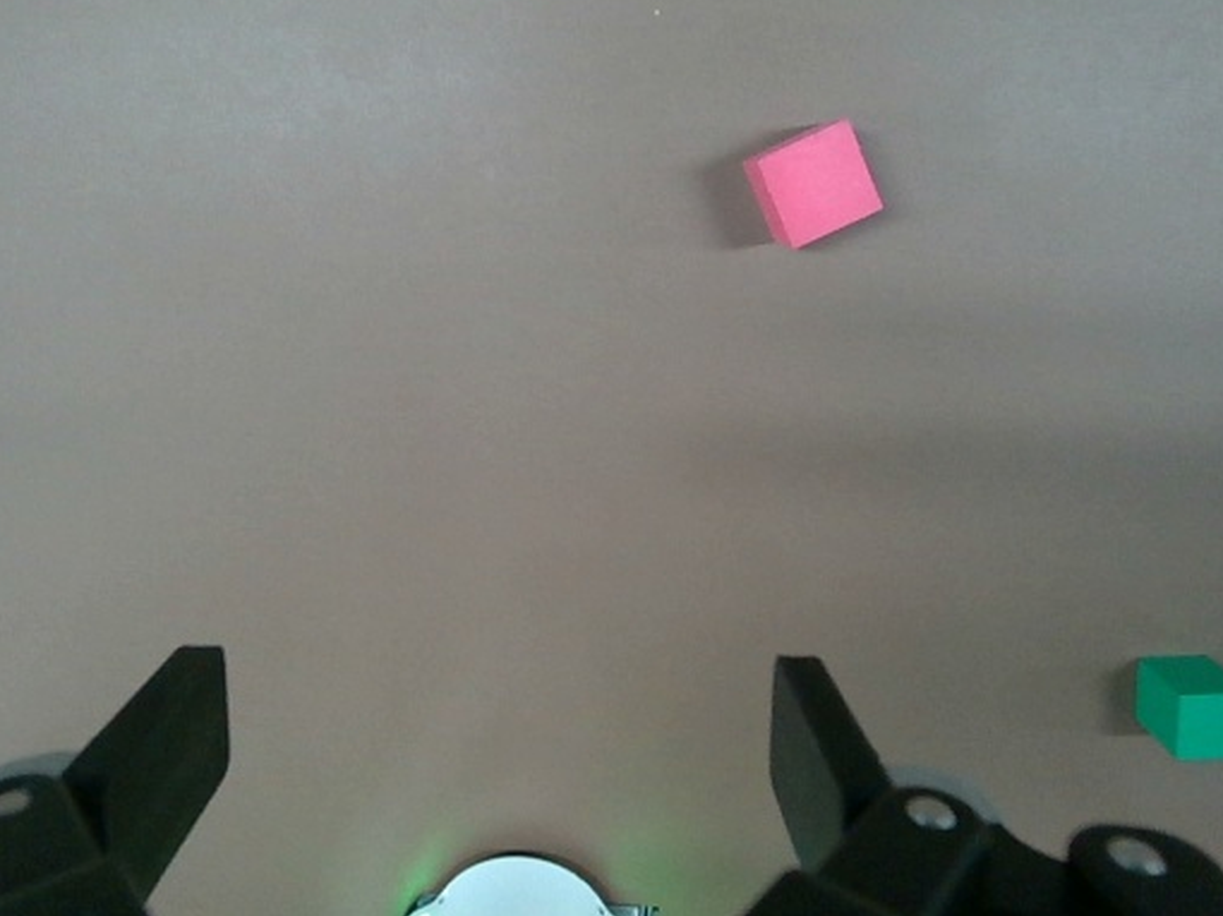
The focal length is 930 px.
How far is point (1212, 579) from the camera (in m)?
0.658
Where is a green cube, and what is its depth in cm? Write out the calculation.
Pixel: (1193, 703)
Endpoints: (1196, 658), (1196, 758)
Apparent size = 758 − 658 = 100 px
True size ≈ 6.8 cm
Depth = focal length × true size ÷ apparent size = 930 × 6.8 ÷ 100 = 63.2 cm
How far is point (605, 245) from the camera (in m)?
0.635
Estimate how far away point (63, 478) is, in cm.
68.8
